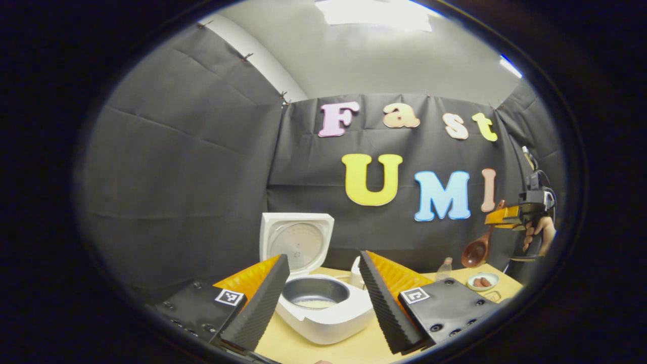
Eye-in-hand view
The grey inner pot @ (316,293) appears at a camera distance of 47.0 cm.
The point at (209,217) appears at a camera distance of 64.7 cm.
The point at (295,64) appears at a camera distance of 197.6 cm.
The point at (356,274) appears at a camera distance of 50.4 cm.
